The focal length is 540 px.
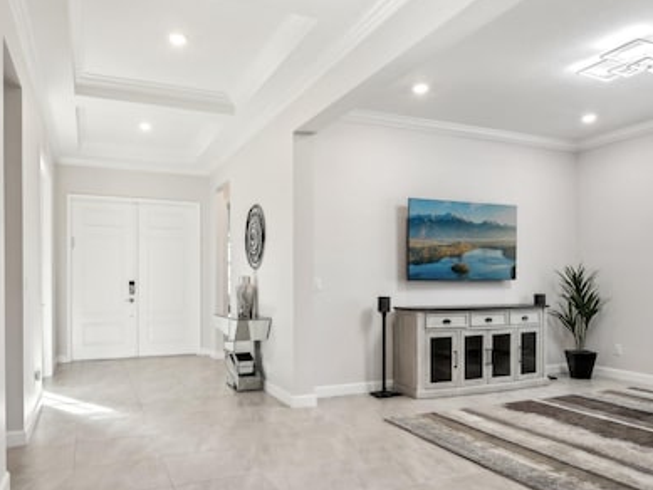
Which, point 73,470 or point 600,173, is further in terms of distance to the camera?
point 600,173

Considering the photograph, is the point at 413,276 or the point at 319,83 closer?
the point at 319,83

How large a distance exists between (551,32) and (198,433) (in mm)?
3687

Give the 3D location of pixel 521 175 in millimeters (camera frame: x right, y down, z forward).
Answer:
(2238, -791, 6282)

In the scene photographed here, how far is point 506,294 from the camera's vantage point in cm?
609

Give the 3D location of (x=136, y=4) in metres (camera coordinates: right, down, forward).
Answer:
(-1.21, -1.53, 3.50)

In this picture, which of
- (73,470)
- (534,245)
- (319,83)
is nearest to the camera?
(73,470)

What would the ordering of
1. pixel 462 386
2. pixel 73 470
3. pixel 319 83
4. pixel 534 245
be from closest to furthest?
pixel 73 470, pixel 319 83, pixel 462 386, pixel 534 245

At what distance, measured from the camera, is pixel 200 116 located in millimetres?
5496

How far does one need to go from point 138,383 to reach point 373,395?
2.47 meters

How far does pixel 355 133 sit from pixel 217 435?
3109 mm

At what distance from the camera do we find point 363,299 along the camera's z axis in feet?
17.4

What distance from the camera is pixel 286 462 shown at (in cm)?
322

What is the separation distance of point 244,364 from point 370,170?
230 cm

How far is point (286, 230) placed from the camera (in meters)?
4.78

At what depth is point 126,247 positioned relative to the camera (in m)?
7.30

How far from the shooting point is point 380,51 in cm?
332

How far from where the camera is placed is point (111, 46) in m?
4.11

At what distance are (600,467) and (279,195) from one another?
3278 mm

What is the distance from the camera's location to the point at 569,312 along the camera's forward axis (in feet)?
20.6

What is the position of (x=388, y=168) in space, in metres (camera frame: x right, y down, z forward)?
(0.63, -0.76, 5.50)

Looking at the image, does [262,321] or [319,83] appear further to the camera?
[262,321]

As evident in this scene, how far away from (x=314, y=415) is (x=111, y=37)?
3270mm
